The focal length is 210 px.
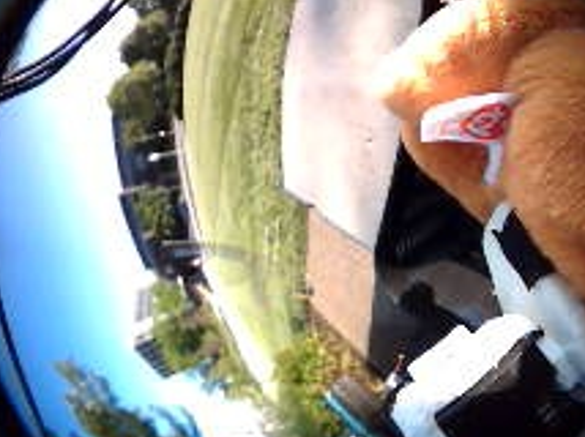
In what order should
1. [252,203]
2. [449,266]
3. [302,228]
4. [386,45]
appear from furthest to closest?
[252,203]
[302,228]
[386,45]
[449,266]

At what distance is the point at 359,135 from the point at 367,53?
0.135 meters

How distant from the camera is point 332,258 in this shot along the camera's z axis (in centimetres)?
148.2

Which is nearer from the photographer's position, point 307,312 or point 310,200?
point 310,200

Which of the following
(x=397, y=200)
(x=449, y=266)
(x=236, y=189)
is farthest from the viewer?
(x=236, y=189)

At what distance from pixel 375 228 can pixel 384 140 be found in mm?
158

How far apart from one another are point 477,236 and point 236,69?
2.746 m

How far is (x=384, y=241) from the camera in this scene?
171 millimetres

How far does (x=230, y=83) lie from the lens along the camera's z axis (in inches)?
91.95

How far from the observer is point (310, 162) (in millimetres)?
467

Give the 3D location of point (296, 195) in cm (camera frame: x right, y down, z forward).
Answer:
(1.0, -6.3, 56.9)

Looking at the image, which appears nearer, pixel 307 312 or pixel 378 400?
pixel 378 400

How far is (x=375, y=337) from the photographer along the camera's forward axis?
1.310 meters

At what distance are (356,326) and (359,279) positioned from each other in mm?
502

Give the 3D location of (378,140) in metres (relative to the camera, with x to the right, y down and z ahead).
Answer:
(0.127, -0.122, 0.288)

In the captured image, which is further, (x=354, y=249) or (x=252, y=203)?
(x=252, y=203)

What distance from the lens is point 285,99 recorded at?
1.567 feet

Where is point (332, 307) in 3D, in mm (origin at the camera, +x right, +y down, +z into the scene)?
(323, 789, 1723)

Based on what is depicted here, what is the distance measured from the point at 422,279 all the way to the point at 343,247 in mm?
1176

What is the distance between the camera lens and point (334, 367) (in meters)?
1.682

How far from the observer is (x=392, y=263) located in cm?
18.7

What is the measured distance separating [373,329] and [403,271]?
142.6cm

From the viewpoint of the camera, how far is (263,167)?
2057 millimetres
